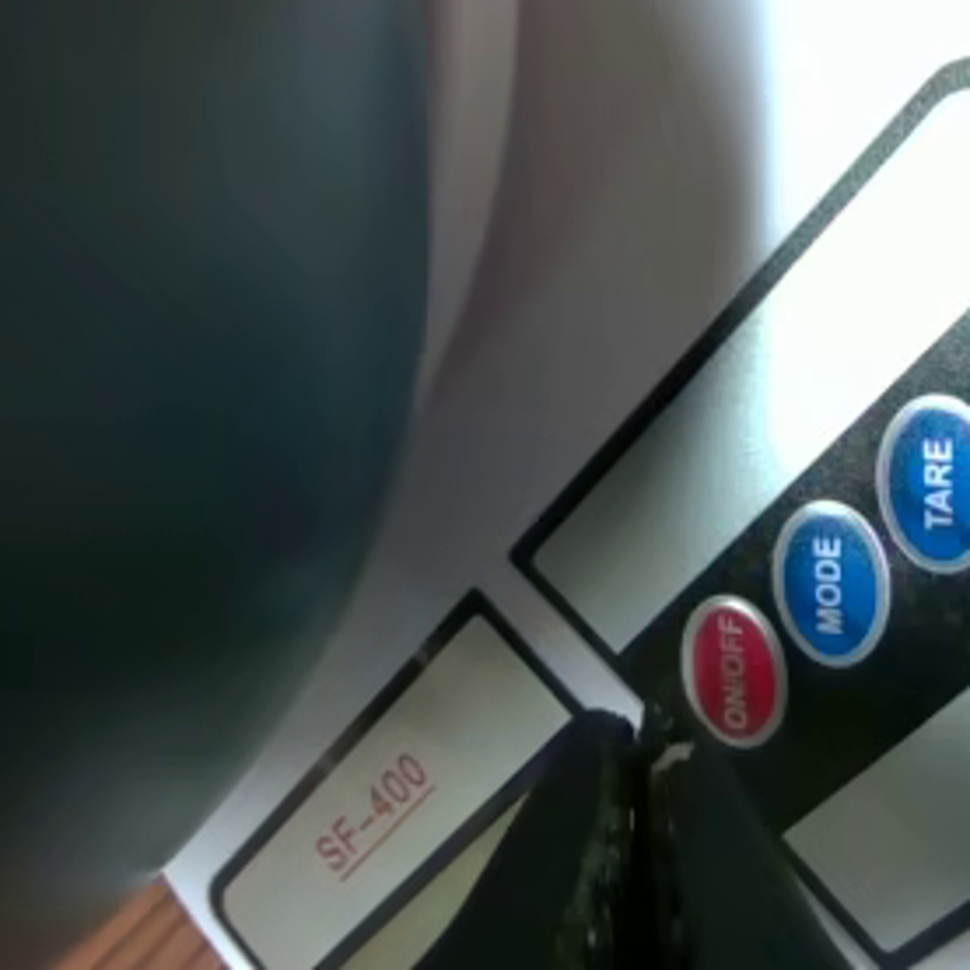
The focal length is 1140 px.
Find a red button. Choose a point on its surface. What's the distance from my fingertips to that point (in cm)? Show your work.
Where the fingertips would meet: pixel (643, 773), depth ≈ 9.5 cm
Red button: pixel (733, 667), depth ≈ 11.0 cm
Ahead = object depth - fingertip depth = 11.0 - 9.5 = 1.5 cm
Right of the fingertips ≈ 0.9 cm
Down from the fingertips ≈ -0.5 cm
Distance = √(ahead² + right² + down²) = √(1.5² + 0.9² + (-0.5)²) = 1.8 cm
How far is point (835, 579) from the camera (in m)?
0.104
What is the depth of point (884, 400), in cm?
10.0
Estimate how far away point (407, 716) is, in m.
0.129
